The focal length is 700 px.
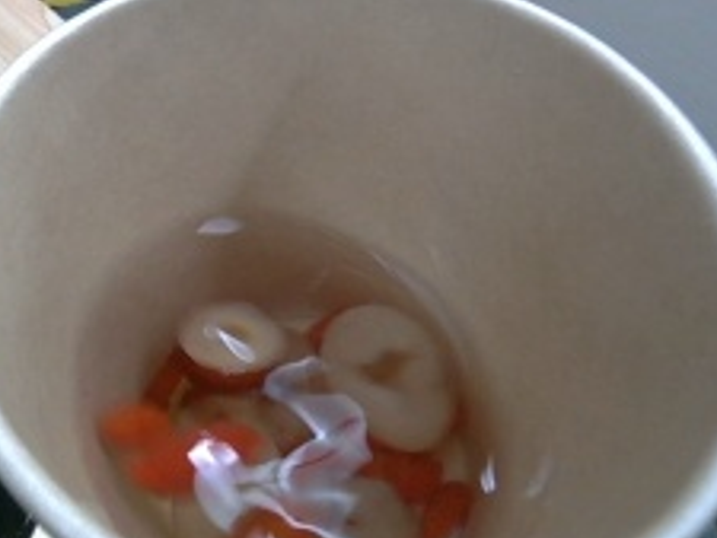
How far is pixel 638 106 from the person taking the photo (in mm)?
86

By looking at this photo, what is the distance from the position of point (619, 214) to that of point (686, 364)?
20 millimetres

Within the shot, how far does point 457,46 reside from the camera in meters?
0.097

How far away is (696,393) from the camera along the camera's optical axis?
0.076 metres

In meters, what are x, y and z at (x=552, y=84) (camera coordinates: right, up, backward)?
(0.024, 0.024, -0.093)

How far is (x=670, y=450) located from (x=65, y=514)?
57 millimetres

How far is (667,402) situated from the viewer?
3.14 inches

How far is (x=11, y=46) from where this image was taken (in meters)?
0.450

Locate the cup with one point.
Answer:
(355, 275)

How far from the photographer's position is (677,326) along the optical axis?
0.083m

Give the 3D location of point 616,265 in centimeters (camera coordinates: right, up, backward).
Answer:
(3.1, 0.1, -9.2)

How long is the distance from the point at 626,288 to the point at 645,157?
16 mm

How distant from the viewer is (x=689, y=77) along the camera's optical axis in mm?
1279

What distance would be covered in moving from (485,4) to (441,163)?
0.027 metres

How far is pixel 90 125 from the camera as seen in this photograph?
0.085 m
